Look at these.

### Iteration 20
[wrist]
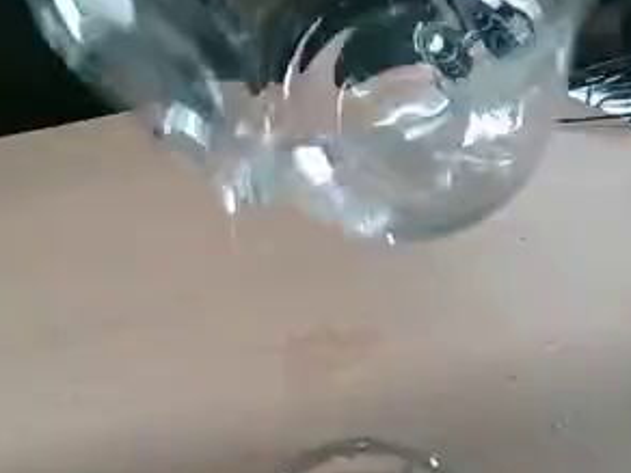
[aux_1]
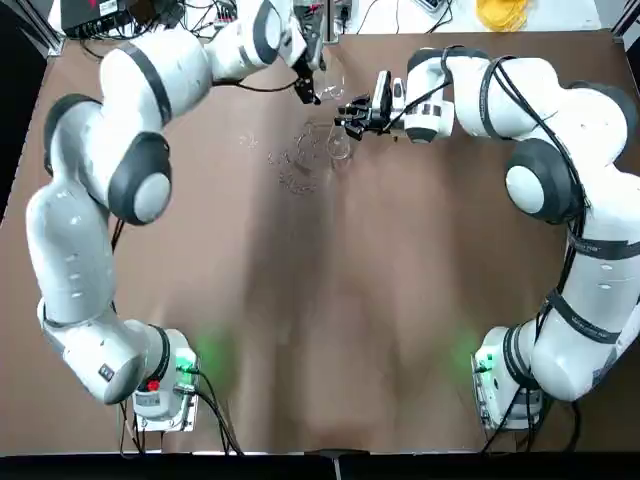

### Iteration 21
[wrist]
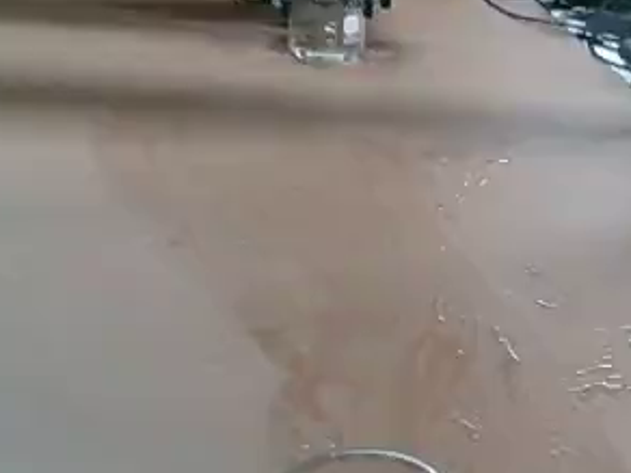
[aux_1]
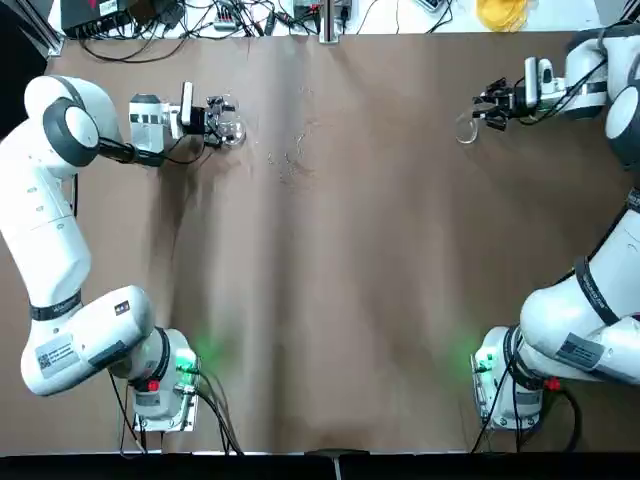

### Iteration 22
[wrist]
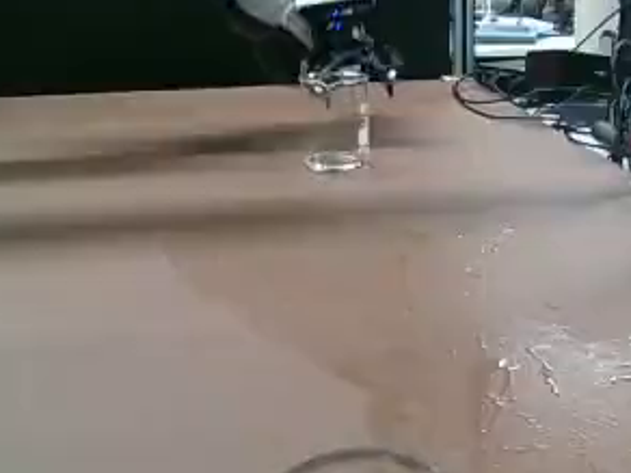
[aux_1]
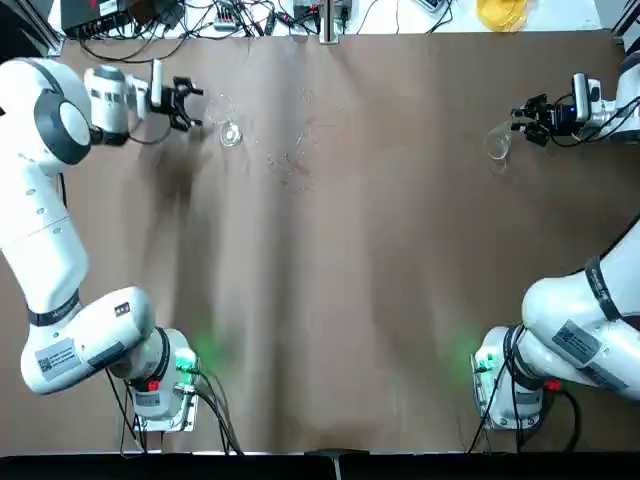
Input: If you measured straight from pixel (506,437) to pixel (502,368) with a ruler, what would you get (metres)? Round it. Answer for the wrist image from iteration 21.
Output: ~0.06m
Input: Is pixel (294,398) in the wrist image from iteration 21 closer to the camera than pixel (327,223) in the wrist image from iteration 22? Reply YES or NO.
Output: YES
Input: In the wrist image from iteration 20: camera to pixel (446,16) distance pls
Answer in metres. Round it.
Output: ~0.26m
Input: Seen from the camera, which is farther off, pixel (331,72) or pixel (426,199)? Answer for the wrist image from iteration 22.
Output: pixel (331,72)
